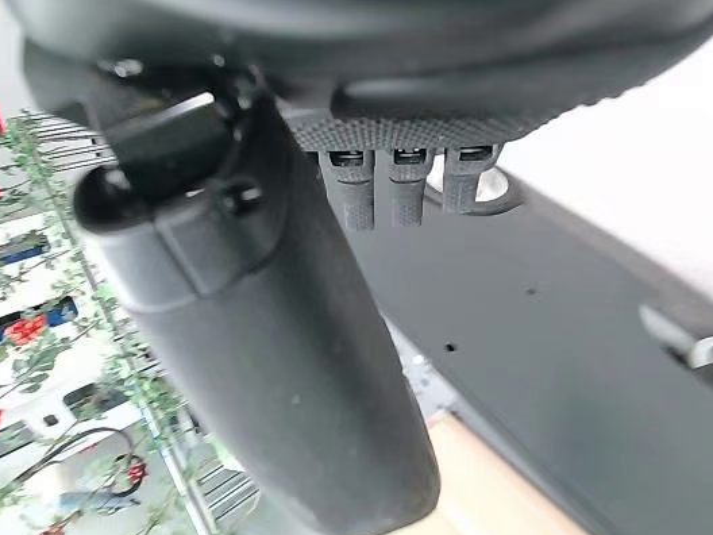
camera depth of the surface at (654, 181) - 54.9cm
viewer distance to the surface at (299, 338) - 6.2cm
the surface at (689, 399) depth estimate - 45.4cm
